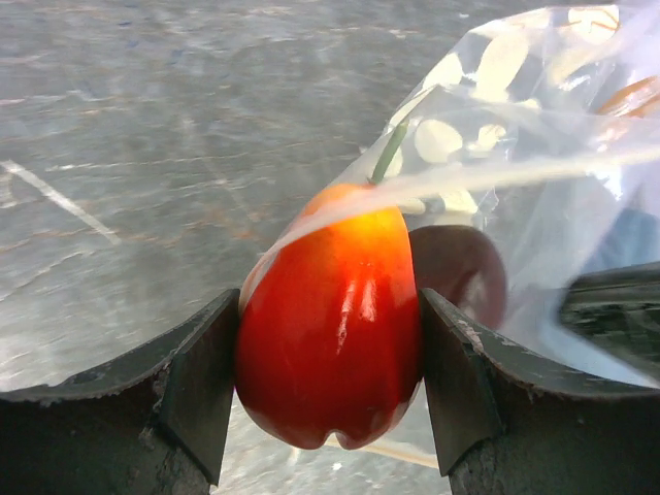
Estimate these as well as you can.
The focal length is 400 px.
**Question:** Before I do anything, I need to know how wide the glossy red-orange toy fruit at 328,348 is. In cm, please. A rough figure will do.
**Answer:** 5cm

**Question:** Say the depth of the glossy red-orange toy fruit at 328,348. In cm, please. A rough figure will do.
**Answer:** 11cm

